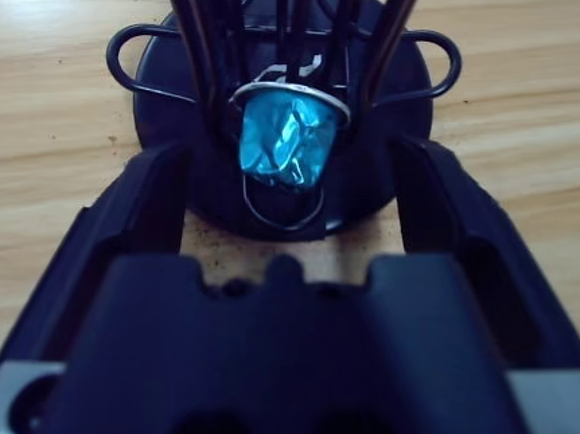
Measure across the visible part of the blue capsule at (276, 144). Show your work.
True size ≈ 2.9 cm
Edges: (262, 181), (300, 85)
Size in pixels = √((300 − 262)² + (181 − 85)²) = 103 px
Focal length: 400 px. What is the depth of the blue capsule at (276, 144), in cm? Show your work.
Depth = focal length × true size / size in pixels = 400 × 2.9 / 103 = 11.3 cm
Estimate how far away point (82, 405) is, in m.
0.048
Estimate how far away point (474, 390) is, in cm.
5.0
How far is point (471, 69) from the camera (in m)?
0.163
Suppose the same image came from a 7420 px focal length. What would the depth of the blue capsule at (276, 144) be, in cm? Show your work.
Depth = focal length × true size / size in pixels = 7420 × 2.9 / 103 = 208.9 cm
